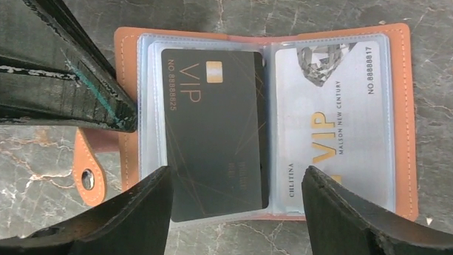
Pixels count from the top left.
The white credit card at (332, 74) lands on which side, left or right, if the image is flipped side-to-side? left
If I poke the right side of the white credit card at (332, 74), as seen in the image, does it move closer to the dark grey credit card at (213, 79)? yes
